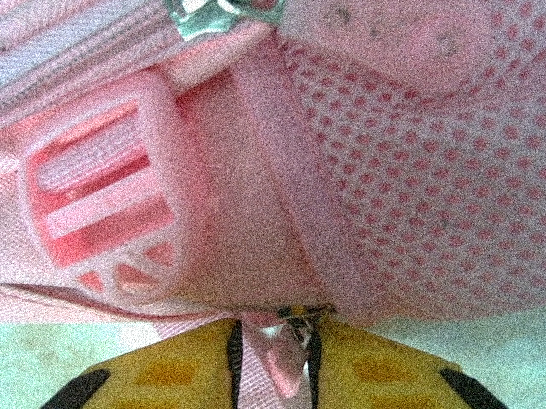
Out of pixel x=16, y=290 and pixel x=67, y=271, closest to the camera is pixel x=67, y=271.
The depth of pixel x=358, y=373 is 72 mm.
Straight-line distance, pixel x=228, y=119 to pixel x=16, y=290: 72 mm.
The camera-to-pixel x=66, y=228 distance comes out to 64 mm.
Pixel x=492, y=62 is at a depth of 52 mm.
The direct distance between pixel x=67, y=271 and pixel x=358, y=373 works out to 63 mm.
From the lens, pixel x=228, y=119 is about 65 mm away.
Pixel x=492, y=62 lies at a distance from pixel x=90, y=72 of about 68 mm.
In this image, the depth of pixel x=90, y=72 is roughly 60 mm.
